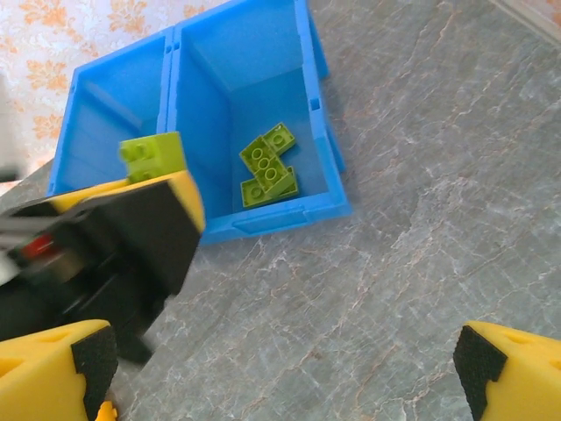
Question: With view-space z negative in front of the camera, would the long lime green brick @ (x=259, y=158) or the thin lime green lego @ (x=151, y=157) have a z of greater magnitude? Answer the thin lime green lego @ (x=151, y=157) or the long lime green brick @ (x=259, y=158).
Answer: the long lime green brick

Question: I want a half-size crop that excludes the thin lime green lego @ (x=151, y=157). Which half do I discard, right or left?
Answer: left

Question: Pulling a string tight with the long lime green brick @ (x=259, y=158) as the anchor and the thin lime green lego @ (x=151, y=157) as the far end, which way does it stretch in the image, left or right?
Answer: left

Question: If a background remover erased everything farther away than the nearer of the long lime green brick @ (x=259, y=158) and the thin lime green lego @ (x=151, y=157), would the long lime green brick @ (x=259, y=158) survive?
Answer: no

